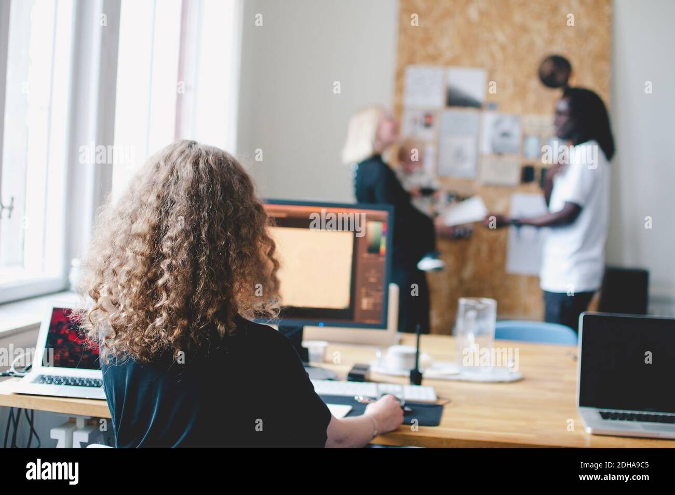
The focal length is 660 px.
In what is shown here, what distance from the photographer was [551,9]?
4.33m

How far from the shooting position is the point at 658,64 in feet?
14.3

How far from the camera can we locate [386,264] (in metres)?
2.11

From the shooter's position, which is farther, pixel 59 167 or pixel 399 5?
pixel 399 5

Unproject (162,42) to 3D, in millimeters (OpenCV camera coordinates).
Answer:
(-871, -1019, 3283)

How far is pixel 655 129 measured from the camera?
173 inches

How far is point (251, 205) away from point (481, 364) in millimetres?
1162

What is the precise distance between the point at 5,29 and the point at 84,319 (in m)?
1.11

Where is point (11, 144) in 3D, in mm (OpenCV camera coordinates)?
(-1119, -353, 2260)

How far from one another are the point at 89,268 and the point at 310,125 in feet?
10.9

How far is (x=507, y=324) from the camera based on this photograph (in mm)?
2793

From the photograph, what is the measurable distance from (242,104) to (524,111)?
1.86 metres

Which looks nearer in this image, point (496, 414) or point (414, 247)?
point (496, 414)

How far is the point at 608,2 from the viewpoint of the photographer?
4.32 m

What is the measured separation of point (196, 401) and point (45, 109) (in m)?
1.63

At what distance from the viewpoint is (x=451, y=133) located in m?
4.45

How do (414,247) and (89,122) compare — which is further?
(414,247)

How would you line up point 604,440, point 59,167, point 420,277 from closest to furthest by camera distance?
point 604,440, point 59,167, point 420,277

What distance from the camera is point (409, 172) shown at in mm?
4441

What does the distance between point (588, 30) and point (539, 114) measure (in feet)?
2.05

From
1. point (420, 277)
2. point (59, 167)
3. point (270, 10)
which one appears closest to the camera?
point (59, 167)

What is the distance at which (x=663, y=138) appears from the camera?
4.38 metres

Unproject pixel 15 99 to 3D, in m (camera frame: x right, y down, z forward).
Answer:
(-1.08, -0.50, 2.21)
